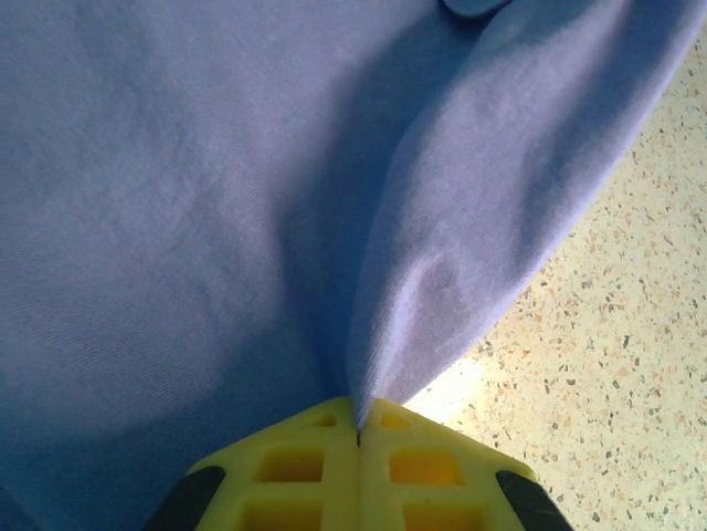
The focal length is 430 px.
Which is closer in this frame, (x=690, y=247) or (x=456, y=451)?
(x=456, y=451)

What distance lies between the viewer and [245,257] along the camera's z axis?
0.369 feet

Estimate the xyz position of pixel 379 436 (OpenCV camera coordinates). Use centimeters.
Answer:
(0.4, 2.9, 7.3)

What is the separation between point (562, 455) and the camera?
0.474 ft

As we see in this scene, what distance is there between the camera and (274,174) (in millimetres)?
119

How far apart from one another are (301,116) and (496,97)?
5.4 cm

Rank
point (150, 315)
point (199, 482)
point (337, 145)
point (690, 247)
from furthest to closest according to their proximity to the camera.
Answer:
point (690, 247) > point (337, 145) > point (150, 315) > point (199, 482)

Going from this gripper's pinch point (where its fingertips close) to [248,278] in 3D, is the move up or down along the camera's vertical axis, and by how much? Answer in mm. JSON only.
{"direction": "up", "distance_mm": 31}

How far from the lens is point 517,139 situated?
0.369ft

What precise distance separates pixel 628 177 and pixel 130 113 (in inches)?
7.39

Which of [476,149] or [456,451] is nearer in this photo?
[456,451]

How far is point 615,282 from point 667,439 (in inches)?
2.49

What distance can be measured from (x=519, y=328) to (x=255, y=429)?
0.304 feet

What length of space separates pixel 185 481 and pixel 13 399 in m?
0.06

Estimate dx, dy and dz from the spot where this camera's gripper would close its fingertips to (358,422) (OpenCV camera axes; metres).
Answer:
(0.000, -0.006, -0.015)

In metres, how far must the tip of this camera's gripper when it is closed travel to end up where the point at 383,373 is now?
0.01

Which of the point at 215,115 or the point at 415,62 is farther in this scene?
the point at 415,62

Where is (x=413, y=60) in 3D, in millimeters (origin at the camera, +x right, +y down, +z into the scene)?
(20, -69, 145)

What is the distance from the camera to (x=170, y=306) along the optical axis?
0.10 meters

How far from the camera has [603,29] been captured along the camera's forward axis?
12.2cm

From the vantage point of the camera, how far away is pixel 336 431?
7.5 centimetres

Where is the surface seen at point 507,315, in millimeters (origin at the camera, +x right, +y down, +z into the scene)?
(52, 17, 146)

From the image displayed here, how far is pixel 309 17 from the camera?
13.2cm

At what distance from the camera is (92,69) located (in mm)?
104

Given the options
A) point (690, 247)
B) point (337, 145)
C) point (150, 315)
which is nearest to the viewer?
point (150, 315)

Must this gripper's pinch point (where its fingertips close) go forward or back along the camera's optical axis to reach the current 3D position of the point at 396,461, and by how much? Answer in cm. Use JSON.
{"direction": "back", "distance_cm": 2.3}

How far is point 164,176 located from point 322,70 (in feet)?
0.19
